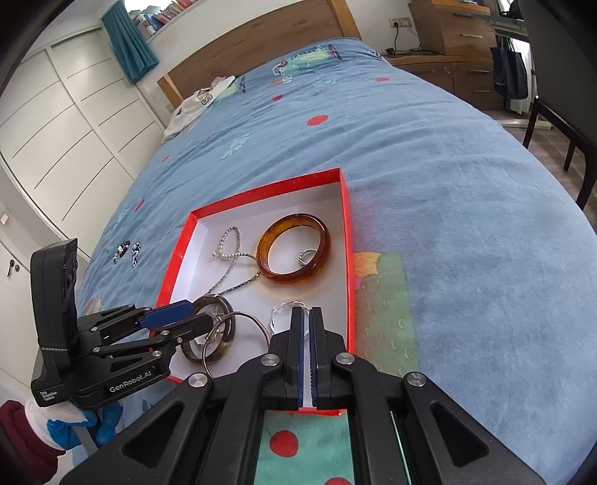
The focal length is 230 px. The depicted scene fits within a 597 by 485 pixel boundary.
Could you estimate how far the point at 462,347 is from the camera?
0.113 metres

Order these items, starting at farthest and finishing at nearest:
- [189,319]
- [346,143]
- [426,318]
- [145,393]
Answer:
1. [346,143]
2. [145,393]
3. [189,319]
4. [426,318]

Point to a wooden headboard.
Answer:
[261, 40]

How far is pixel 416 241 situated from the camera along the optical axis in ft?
0.557

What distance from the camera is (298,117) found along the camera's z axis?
1.463 feet

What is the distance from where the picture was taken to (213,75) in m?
1.251

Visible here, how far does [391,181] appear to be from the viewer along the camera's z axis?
21.7 cm

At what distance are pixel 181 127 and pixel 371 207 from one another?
56.48 inches

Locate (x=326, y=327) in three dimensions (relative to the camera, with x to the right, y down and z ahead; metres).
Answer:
(0.017, 0.056, 0.169)

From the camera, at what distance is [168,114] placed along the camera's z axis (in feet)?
5.045

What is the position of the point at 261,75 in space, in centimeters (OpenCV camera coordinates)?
(-24.5, -102.1, 100.4)

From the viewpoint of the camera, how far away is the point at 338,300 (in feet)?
0.579

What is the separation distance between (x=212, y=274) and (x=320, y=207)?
14.2 cm

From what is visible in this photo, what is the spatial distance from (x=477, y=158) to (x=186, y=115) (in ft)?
5.124

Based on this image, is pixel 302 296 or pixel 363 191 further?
pixel 363 191

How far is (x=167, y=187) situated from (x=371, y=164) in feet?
1.645

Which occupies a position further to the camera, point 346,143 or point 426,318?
point 346,143

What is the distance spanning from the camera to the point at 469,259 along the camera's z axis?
0.462 ft
